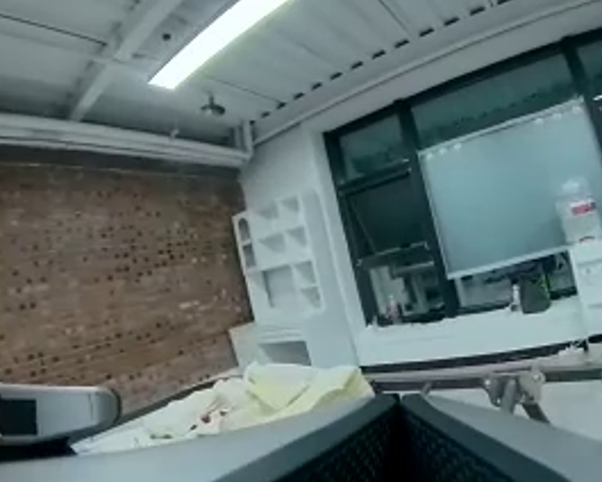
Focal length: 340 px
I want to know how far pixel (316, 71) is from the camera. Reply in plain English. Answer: I'd estimate 9.8ft.
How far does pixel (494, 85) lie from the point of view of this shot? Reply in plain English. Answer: Estimated at 8.5ft.
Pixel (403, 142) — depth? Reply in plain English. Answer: Maybe 10.3ft.
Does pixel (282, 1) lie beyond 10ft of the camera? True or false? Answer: false
